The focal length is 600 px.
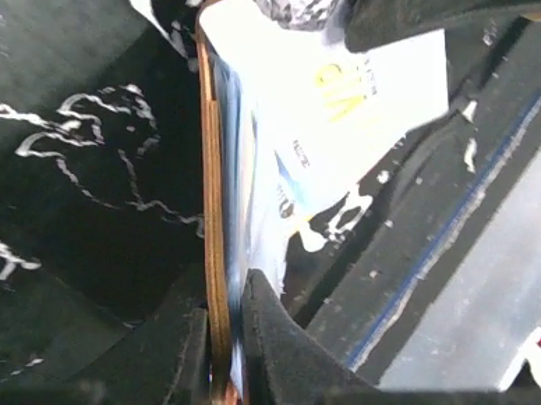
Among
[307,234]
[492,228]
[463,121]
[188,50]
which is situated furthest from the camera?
[492,228]

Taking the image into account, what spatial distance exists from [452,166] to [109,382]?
0.921 ft

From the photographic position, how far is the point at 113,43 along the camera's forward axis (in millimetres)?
138

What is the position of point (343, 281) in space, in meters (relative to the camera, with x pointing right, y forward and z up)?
(0.034, 0.290, -0.038)

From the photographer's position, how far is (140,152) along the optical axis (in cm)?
15.8

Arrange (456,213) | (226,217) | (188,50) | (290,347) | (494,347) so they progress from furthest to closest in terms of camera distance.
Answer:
(494,347) → (456,213) → (188,50) → (226,217) → (290,347)

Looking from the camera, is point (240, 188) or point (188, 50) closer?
point (240, 188)

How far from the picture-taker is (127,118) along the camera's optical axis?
0.492ft

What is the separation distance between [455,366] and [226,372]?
0.447 metres

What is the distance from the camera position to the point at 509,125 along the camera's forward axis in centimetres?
36.4

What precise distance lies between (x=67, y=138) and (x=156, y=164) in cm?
3.1

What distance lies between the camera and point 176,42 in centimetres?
15.1

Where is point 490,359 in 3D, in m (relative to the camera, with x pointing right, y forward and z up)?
(0.220, 0.617, -0.158)

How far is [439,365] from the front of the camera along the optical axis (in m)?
0.482

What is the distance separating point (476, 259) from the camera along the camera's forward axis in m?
0.424

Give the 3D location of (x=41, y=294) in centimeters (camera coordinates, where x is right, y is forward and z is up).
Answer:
(-6.0, 15.3, -2.4)

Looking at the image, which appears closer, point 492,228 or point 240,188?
point 240,188

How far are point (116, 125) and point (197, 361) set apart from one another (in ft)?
0.259

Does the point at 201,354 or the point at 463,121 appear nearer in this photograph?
the point at 201,354

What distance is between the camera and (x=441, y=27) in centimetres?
14.4

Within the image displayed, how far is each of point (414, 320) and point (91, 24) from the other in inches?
12.00

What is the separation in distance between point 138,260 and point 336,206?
10.0 centimetres

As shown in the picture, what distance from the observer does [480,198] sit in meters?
0.370
